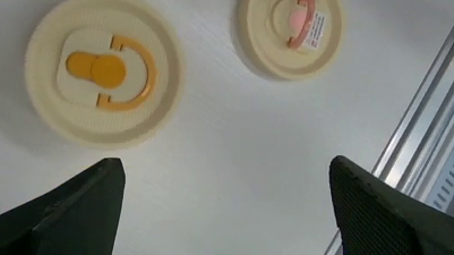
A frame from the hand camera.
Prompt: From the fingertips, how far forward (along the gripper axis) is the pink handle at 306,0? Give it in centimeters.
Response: around 28 centimeters

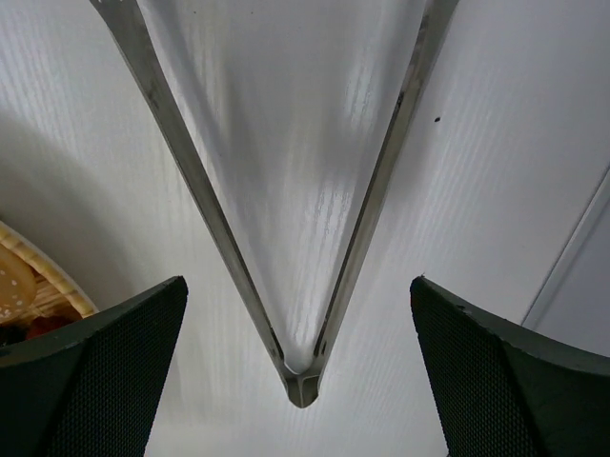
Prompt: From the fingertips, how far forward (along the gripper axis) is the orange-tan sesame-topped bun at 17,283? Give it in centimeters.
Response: around 1 centimeter

